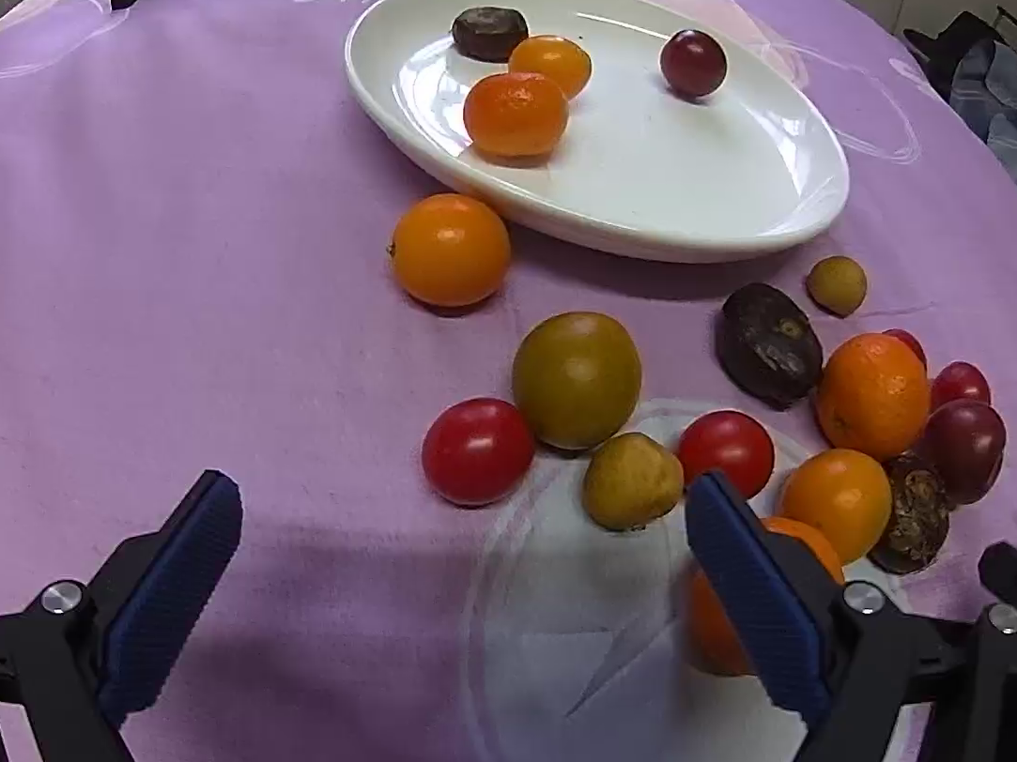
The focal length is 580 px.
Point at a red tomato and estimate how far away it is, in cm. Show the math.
Pixel: (478, 452)
Edge pixels: (426, 478), (529, 426)
Apparent size = √((529 − 426)² + (478 − 426)²) = 115 px
Real size ≈ 3.0 cm
Depth = focal length × real size / apparent size = 580 × 3.0 / 115 = 15.1 cm
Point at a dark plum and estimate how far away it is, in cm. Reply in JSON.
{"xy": [694, 63], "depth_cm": 26.6}
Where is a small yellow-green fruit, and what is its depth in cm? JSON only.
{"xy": [633, 480], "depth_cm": 14.4}
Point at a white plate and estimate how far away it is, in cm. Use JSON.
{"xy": [800, 192], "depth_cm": 24.4}
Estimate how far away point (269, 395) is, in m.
0.169
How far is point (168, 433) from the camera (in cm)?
15.6
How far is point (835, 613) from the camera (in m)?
0.064
